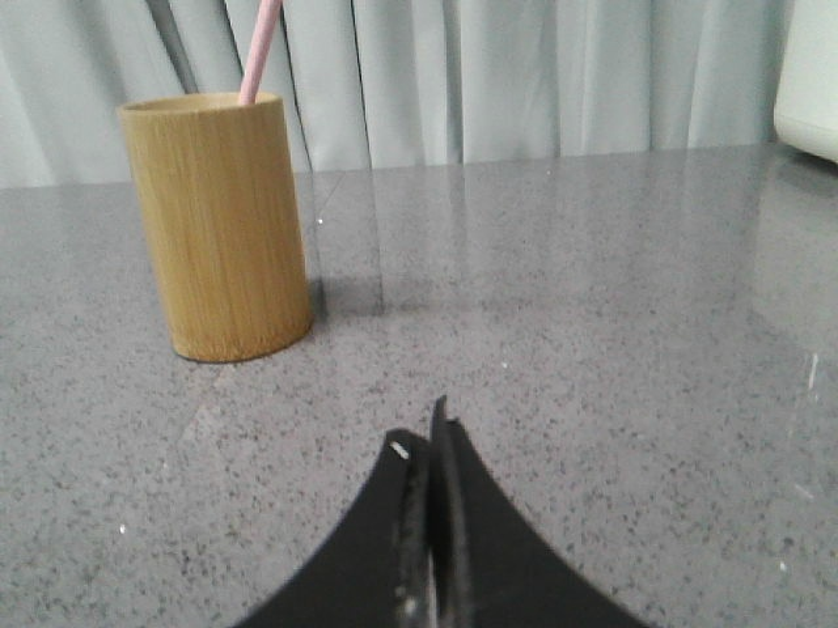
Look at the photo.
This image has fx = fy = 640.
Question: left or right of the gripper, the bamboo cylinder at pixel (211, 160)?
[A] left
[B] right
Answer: A

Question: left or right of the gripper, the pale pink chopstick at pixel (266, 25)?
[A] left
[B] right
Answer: A

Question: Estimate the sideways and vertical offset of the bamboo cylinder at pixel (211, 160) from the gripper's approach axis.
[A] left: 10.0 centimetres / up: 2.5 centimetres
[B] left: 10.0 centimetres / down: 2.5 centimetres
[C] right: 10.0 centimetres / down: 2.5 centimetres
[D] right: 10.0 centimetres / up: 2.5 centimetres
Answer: A

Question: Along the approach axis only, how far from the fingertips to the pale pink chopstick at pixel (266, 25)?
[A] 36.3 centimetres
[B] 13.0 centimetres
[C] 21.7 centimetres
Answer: C

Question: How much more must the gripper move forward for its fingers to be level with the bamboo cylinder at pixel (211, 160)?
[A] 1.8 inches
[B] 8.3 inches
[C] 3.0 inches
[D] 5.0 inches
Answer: B

